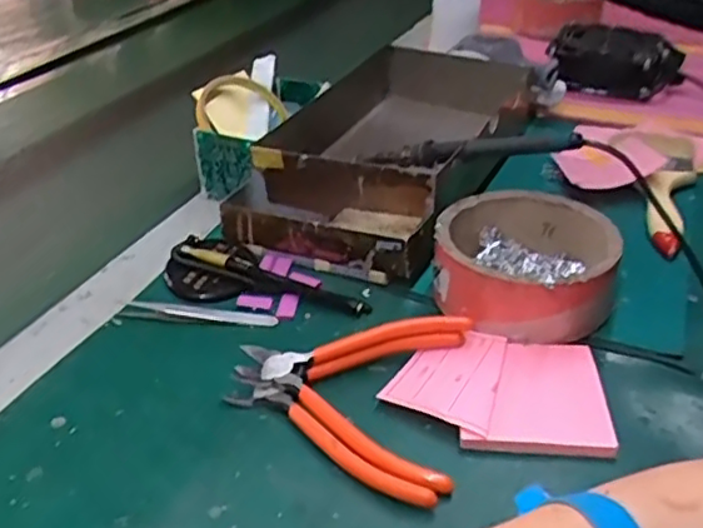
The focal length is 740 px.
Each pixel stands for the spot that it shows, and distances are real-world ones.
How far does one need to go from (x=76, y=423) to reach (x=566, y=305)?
0.999 feet

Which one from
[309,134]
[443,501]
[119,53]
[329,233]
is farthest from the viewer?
[119,53]

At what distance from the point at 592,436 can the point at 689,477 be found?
3.52 inches

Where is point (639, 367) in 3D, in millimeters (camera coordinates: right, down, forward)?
(180, 64, 460)

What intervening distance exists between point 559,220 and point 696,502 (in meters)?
0.259

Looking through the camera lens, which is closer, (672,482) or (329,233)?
(672,482)

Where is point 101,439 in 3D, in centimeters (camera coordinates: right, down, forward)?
(-14.3, 10.1, 42.3)

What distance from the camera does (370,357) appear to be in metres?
0.464

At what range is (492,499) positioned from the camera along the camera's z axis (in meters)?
0.391

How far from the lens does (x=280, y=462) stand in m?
0.410

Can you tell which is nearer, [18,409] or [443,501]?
[443,501]

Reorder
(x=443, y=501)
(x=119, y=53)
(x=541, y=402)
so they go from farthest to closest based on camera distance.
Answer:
(x=119, y=53), (x=541, y=402), (x=443, y=501)

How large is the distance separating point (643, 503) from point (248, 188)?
0.391m

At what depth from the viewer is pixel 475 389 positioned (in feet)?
1.438

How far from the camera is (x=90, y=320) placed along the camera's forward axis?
518mm

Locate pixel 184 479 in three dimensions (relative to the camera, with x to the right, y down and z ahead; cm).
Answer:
(-9.0, 11.7, 39.8)

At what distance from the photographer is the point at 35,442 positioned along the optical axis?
1.389 feet

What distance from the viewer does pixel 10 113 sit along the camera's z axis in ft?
2.877

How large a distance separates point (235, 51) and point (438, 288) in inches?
22.72

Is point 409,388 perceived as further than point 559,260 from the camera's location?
No

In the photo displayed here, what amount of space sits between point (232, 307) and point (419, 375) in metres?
0.150

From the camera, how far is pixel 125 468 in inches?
15.92

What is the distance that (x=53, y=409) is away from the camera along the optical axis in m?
0.442
